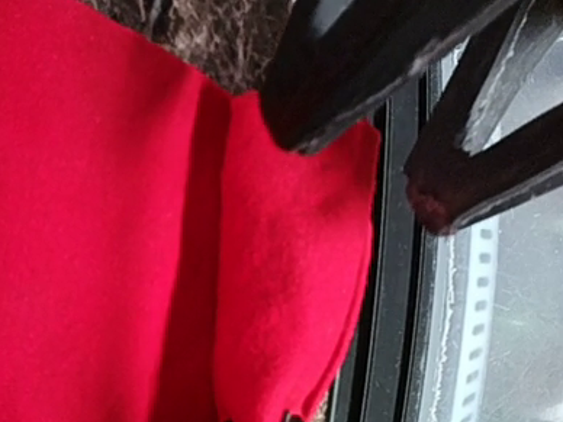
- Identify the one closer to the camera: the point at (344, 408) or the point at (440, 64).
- The point at (344, 408).
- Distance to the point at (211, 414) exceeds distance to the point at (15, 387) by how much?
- 30 millimeters.
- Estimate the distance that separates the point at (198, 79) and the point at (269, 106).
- 25 millimeters.
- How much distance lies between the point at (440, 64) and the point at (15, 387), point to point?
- 182 millimeters.
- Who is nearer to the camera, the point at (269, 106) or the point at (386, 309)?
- The point at (269, 106).
